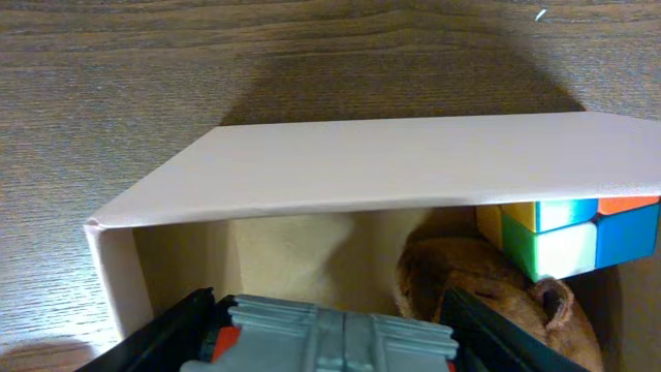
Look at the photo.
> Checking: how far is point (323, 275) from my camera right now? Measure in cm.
18.7cm
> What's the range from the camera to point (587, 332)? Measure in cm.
13.3cm
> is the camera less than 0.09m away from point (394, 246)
no
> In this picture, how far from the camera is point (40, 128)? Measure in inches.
6.1in
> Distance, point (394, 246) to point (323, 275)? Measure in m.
0.042m
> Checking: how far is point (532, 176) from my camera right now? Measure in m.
0.076m
